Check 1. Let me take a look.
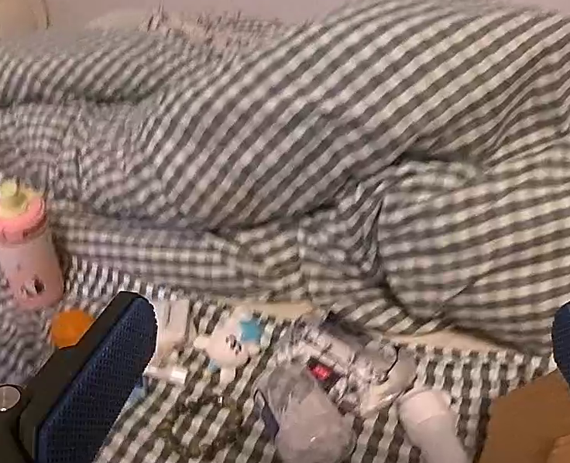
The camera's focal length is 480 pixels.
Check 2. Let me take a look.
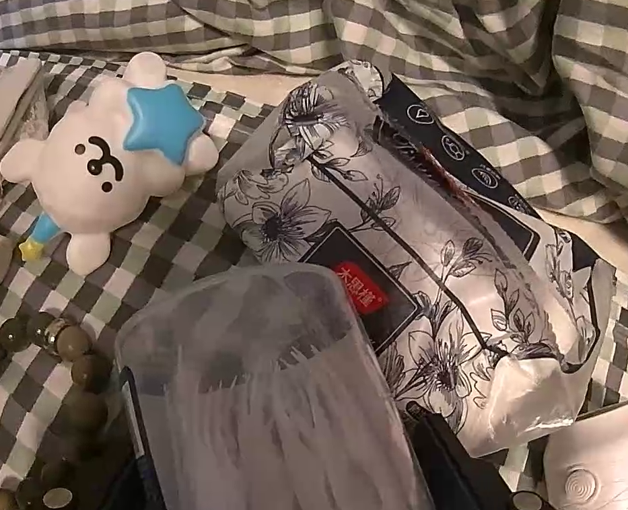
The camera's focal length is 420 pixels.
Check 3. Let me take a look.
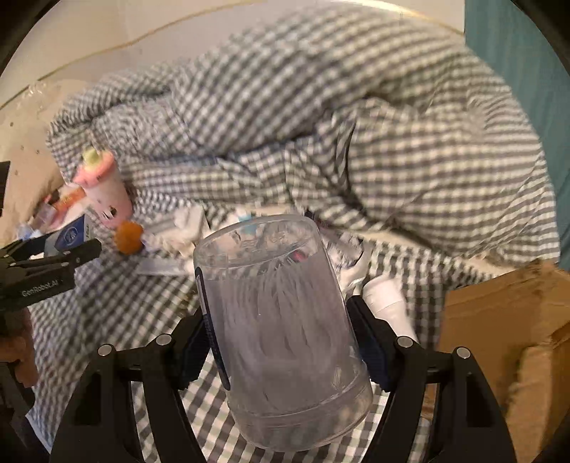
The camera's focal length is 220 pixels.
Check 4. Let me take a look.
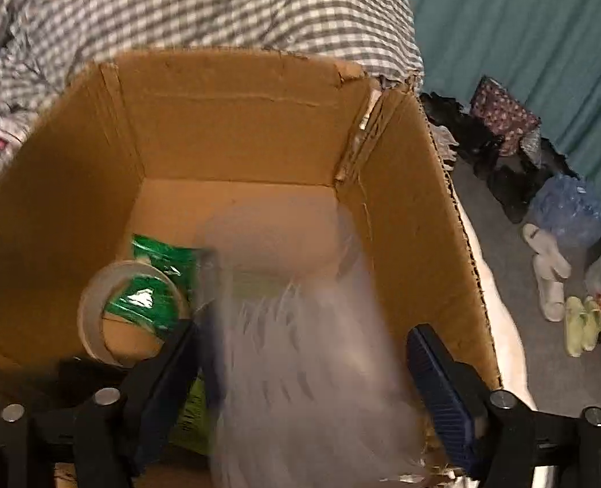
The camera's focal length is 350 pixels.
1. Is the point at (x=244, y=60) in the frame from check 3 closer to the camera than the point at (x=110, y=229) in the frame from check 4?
yes
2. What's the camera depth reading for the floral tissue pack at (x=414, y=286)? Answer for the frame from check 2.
5 inches
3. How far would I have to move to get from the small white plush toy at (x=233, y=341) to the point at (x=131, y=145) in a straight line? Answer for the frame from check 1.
10 inches
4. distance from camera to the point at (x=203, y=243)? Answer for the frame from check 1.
23 inches
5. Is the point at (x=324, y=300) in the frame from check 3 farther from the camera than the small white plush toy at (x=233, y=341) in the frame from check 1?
no
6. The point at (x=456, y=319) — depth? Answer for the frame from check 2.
5 inches
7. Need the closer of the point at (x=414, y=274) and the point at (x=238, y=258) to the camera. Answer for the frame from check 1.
the point at (x=414, y=274)
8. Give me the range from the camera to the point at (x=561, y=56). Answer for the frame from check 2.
5 inches
